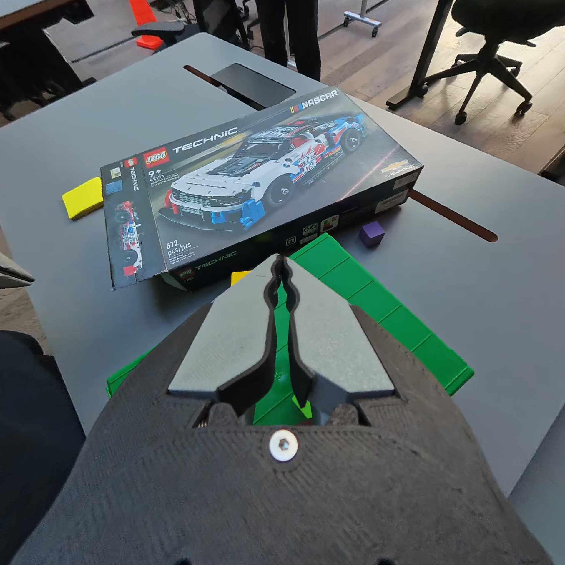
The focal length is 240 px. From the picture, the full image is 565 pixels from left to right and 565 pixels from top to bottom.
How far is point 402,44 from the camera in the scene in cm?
205.1

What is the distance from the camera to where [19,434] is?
23.9 centimetres

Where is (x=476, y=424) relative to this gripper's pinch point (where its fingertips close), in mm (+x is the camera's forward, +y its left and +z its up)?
(108, -214, -170)

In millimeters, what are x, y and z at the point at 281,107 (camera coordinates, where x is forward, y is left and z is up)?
(434, 1, 320)

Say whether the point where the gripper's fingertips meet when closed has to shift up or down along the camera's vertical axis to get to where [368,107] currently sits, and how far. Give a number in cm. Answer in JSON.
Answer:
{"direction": "up", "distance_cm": 37.9}

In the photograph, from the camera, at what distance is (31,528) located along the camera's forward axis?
0.193 meters

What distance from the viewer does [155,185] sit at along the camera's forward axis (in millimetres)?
376

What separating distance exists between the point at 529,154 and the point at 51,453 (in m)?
2.221

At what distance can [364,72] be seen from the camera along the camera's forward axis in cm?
193.7

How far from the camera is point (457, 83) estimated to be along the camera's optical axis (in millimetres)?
1739

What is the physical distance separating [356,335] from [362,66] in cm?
270.8

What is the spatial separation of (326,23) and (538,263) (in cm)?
327.7

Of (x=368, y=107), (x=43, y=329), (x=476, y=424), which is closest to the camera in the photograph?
(x=476, y=424)

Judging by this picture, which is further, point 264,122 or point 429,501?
point 264,122

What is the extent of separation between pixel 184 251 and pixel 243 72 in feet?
2.094

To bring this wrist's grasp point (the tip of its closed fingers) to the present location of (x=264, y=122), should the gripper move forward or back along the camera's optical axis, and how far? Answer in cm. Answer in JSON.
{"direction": "forward", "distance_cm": 26.9}

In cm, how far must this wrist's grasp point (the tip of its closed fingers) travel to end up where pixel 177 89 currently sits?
76.5

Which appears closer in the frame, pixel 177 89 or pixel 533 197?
pixel 533 197

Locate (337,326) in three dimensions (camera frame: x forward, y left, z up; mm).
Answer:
(86, -20, -16)

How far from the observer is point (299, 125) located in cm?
41.1

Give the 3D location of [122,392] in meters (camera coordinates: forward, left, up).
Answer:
(0.064, 0.043, -0.030)

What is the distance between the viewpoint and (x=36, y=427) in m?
0.256

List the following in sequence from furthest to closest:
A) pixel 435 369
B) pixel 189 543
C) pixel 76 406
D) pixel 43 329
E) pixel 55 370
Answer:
pixel 43 329, pixel 55 370, pixel 76 406, pixel 435 369, pixel 189 543

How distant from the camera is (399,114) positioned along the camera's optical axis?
1.653m

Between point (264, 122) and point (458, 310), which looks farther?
point (264, 122)

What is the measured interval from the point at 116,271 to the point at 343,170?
34.4 centimetres

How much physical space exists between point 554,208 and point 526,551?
53.2 cm
